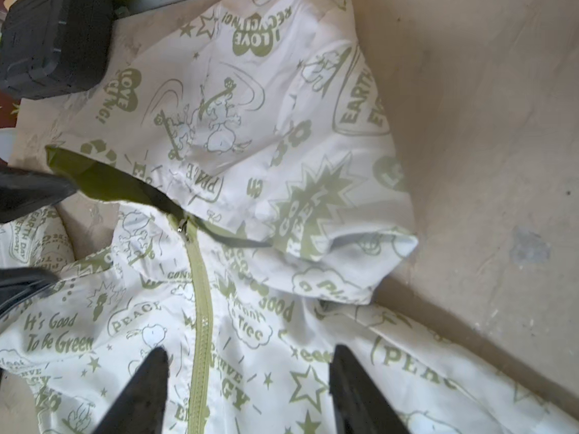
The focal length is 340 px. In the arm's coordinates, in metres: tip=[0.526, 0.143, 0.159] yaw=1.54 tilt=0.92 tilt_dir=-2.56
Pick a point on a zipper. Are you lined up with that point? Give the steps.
Zipper: at (199, 272)
Where the gripper would land, going straight down: (382, 317)
Error right in the picture ≈ -0.149 m
Error up in the picture ≈ 0.020 m
Picture right, in the arm's axes = (cos(yaw), sin(yaw)) = (cos(1.54), sin(1.54)) = (0.031, 1.000)
Picture up, in the arm's axes = (-sin(yaw), cos(yaw)) = (-1.000, 0.031)
Move = error right × picture right + error up × picture up = -0.149 × (0.031, 1.000) + 0.020 × (-1.000, 0.031) = (-0.025, -0.148) m
Goal = tip + move = (0.526, 0.143) + (-0.025, -0.148) = (0.501, -0.005) m
Distance to move = √((-0.025)² + (-0.148)²) = 0.150 m
Lined up (within 0.02 m)? 0.150 ≥ 0.02, so no
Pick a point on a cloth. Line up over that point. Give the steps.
Cloth: at (233, 139)
Where the gripper would land, going straight down: (382, 317)
Error right in the picture ≈ -0.097 m
Error up in the picture ≈ 0.113 m
Picture right, in the arm's axes = (cos(yaw), sin(yaw)) = (cos(1.54), sin(1.54)) = (0.031, 1.000)
Picture up, in the arm's axes = (-sin(yaw), cos(yaw)) = (-1.000, 0.031)
Move = error right × picture right + error up × picture up = -0.097 × (0.031, 1.000) + 0.113 × (-1.000, 0.031) = (-0.116, -0.093) m
Goal = tip + move = (0.526, 0.143) + (-0.116, -0.093) = (0.410, 0.050) m
Distance to move = √((-0.116)² + (-0.093)²) = 0.149 m
Already lined up (within 0.02 m)? 0.149 ≥ 0.02, so no
